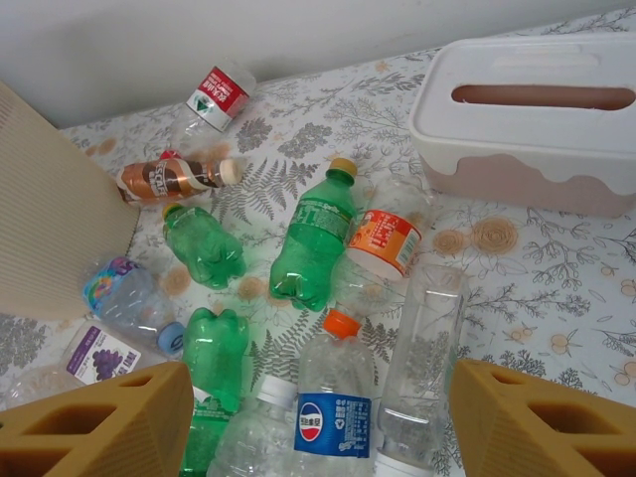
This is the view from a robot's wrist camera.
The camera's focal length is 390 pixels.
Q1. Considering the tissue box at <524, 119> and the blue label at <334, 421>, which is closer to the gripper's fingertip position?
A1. the blue label

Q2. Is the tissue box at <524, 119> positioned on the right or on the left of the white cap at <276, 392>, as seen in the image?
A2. right

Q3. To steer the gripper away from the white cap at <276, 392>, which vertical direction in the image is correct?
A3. up

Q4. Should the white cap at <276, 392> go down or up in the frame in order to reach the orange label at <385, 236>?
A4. up

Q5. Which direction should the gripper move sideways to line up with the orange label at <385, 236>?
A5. right

